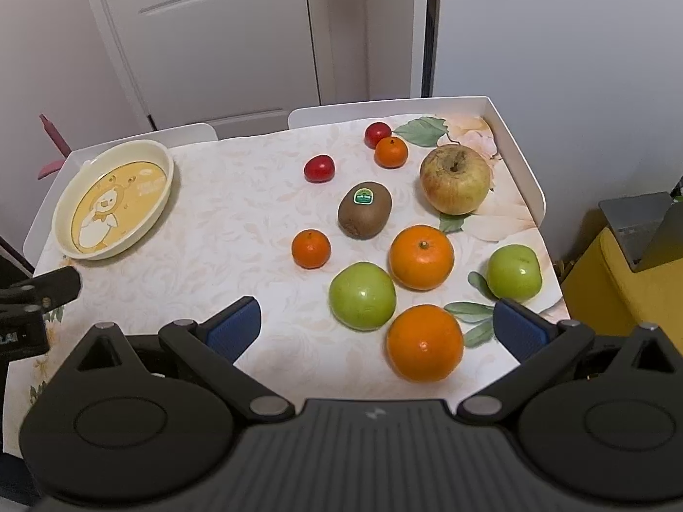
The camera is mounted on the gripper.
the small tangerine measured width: 3.8 centimetres
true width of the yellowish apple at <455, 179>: 7.3 centimetres
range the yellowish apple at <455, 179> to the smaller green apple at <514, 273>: 10.8 centimetres
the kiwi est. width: 5.0 centimetres
